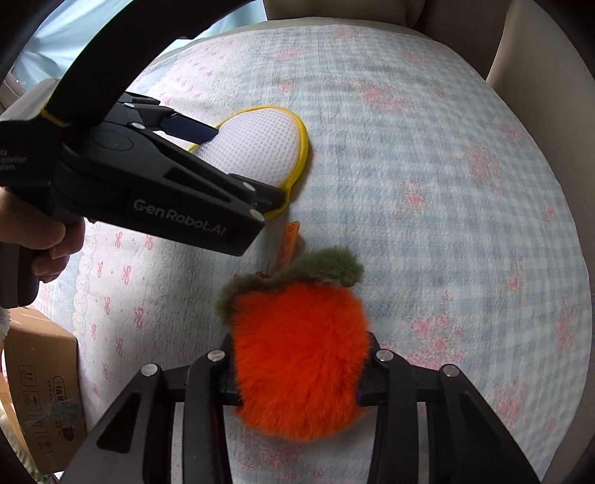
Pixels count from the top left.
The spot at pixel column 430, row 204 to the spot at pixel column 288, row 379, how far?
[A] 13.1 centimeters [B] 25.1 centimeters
A
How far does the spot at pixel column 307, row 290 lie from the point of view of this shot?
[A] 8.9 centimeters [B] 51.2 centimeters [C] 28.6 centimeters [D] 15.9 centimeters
A
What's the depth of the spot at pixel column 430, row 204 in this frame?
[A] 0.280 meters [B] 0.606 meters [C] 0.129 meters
C
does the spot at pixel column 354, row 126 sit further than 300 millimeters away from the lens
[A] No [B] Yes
A
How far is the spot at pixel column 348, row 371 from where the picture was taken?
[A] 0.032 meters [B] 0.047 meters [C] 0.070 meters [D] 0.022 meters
C
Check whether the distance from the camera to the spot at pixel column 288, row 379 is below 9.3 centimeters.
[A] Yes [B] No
A
